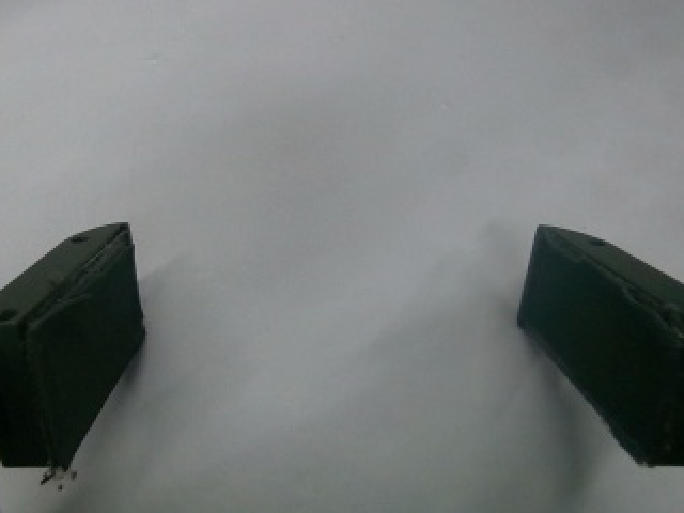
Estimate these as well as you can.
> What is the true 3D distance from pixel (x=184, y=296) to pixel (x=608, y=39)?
Best guess: 14.5 centimetres.
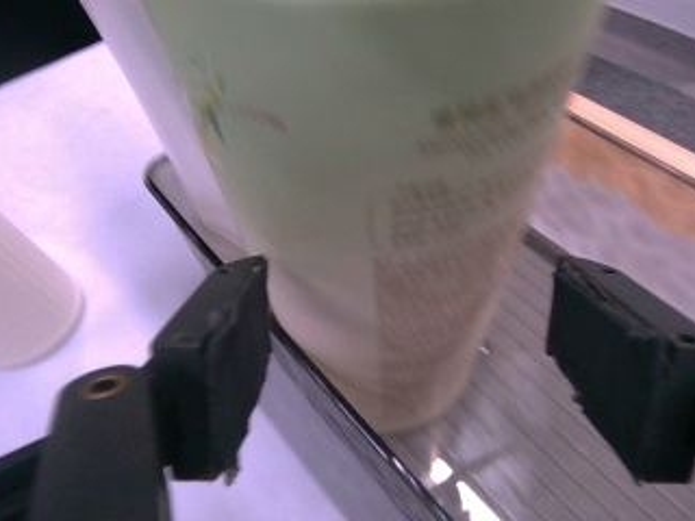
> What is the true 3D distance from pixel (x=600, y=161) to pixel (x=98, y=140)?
Best guess: 30.9 centimetres.
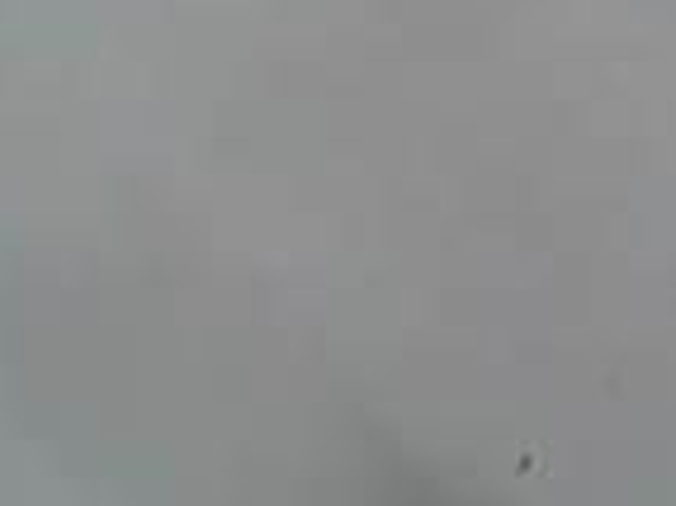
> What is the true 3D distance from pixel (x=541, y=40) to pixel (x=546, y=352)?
Best guess: 6.6 centimetres.
